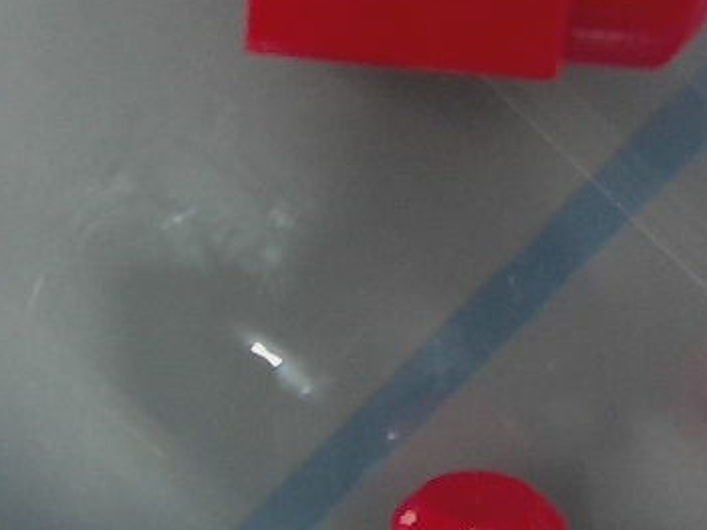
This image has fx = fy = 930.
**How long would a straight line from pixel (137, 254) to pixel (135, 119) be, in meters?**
0.021 meters.

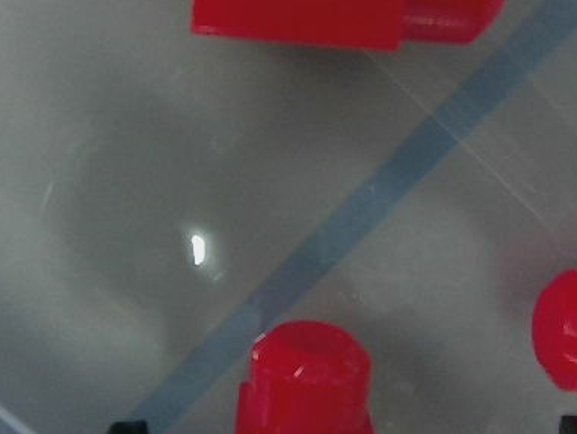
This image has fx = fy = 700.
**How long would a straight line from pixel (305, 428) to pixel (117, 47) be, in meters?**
0.092 meters.

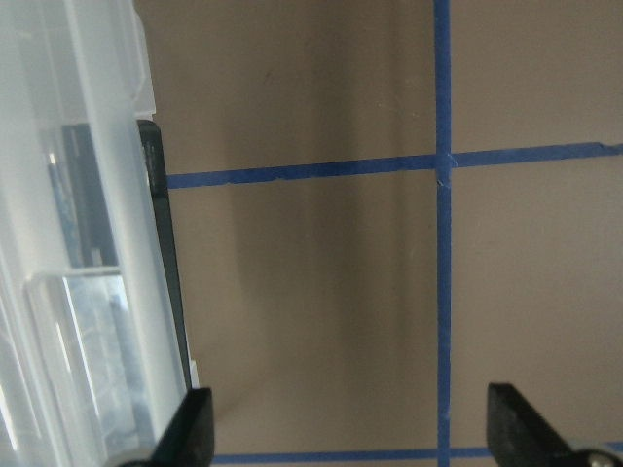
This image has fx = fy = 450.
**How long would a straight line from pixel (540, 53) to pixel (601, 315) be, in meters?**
0.194 meters.

